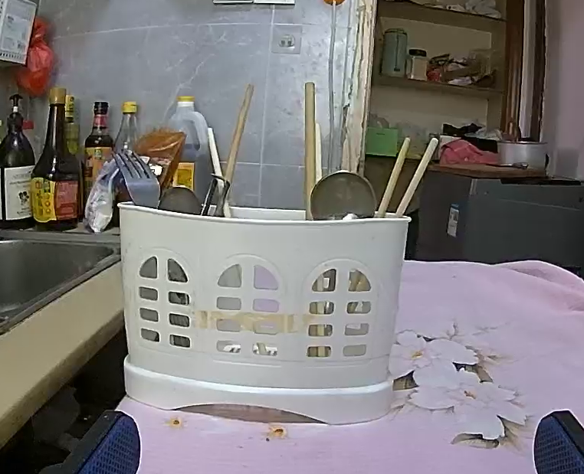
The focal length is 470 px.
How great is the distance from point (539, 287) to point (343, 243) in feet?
1.281

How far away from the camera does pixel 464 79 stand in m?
2.113

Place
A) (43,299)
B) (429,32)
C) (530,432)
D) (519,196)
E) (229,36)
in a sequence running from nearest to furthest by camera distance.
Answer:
1. (530,432)
2. (43,299)
3. (229,36)
4. (519,196)
5. (429,32)

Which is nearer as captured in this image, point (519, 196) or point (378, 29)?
point (519, 196)

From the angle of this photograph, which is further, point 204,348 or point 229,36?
point 229,36

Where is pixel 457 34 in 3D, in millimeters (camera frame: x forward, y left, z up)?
(2124, -807, 1047)

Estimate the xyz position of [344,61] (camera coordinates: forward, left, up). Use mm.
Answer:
(914, -101, 361)

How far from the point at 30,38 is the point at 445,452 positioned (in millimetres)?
1062

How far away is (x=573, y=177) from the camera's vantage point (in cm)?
155.1

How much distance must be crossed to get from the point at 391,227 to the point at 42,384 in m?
0.264

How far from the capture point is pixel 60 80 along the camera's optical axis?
3.158 ft

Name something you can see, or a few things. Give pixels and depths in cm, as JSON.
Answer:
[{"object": "steel sink", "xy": [8, 275], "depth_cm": 73.6}, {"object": "white plastic utensil caddy", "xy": [263, 305], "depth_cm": 26.8}, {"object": "fork", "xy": [136, 179], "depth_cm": 32.4}, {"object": "metal ladle", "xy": [342, 198], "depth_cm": 30.5}]

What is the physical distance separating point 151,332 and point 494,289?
436 millimetres

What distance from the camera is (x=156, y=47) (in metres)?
0.932

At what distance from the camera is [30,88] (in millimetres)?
896

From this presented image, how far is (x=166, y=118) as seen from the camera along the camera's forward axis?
3.137ft

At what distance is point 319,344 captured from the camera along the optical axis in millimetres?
273

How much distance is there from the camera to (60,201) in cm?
79.4
